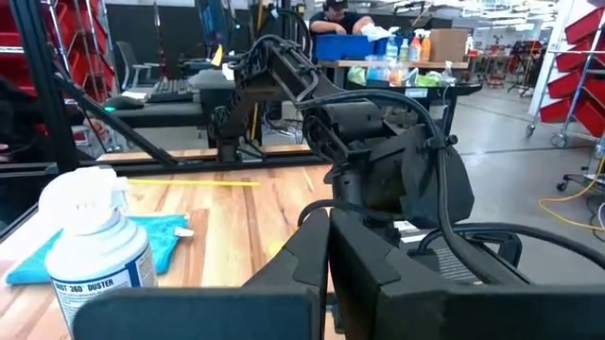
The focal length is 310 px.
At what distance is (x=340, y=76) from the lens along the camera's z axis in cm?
260.2

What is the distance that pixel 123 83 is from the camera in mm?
3476

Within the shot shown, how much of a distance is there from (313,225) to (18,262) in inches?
21.73

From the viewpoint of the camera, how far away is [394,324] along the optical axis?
5.2cm

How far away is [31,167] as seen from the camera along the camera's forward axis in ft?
2.331

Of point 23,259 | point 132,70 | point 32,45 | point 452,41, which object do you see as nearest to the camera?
point 23,259

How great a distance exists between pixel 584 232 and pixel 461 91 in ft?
4.147

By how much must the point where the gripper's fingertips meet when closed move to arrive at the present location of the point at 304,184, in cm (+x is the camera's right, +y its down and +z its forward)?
(-0.1, 1.4, 59.2)

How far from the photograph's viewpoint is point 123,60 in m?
3.528

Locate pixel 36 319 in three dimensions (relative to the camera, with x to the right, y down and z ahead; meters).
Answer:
(-0.301, 0.171, 0.347)

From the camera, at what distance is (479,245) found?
47.1cm

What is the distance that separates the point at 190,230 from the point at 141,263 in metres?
0.282

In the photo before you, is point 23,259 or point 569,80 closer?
point 23,259

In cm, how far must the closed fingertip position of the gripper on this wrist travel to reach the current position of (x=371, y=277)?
4.7

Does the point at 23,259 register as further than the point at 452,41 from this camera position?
No

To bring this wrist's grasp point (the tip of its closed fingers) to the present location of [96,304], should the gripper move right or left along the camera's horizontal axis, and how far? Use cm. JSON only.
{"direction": "left", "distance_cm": 3.3}

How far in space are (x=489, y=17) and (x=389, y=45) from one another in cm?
355.3

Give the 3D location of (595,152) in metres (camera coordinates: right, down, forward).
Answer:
(3.209, -0.193, 3.316)

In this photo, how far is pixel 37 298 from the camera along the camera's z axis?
37.6cm

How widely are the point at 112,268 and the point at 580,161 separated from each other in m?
4.360

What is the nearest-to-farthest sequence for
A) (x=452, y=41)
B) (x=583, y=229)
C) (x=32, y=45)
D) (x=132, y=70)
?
(x=32, y=45)
(x=583, y=229)
(x=452, y=41)
(x=132, y=70)

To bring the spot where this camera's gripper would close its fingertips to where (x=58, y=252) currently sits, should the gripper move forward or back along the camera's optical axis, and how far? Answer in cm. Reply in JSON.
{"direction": "forward", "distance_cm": 9.8}

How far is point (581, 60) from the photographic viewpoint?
11.346ft

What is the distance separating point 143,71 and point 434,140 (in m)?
4.130

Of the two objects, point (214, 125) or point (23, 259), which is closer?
point (23, 259)

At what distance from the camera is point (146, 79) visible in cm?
367.9

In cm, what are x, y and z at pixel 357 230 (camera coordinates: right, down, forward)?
(1.6, 1.7, 8.4)
